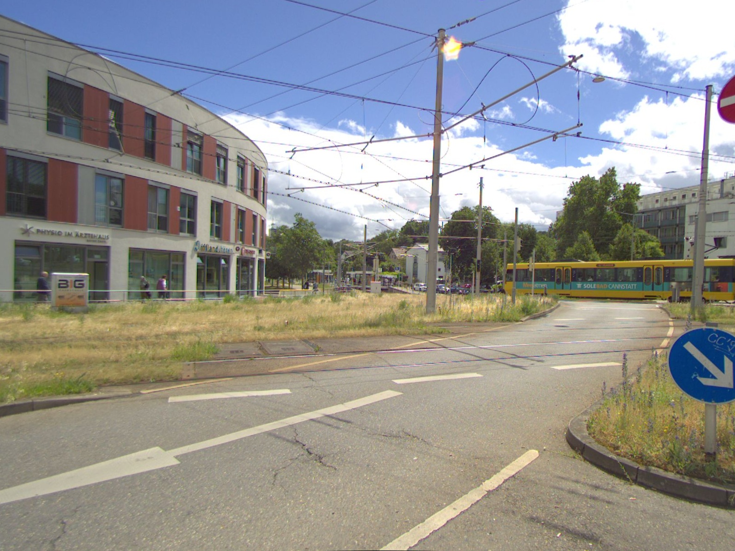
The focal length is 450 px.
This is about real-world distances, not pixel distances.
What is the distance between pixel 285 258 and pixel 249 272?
4.71 meters

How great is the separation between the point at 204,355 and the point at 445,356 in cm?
446

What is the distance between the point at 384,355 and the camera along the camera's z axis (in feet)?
27.6

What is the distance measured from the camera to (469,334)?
37.6 ft

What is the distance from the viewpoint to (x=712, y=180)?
236 feet

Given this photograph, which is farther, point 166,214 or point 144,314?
point 166,214

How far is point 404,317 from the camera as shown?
14.6 m

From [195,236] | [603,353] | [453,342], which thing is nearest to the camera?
[603,353]

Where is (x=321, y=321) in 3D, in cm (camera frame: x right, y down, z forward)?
(-131, 130, 1324)

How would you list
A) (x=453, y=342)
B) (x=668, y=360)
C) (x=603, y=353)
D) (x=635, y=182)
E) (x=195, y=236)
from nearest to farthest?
(x=668, y=360), (x=603, y=353), (x=453, y=342), (x=195, y=236), (x=635, y=182)

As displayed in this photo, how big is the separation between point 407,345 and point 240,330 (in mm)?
4392

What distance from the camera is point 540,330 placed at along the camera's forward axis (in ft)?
40.1

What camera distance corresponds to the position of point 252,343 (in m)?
9.74

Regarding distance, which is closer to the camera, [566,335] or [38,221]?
[566,335]

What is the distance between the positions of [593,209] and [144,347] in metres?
78.1

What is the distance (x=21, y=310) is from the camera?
46.0 feet

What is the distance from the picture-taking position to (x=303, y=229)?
4567 centimetres

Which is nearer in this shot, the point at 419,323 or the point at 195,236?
the point at 419,323

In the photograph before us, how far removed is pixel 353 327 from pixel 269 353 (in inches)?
154

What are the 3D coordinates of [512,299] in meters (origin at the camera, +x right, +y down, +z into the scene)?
(6.68, 1.04, 20.49)

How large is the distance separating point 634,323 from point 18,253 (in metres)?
26.1

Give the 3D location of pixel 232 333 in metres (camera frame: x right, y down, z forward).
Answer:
(-3.23, 1.34, 11.01)

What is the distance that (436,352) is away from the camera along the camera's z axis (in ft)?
29.4
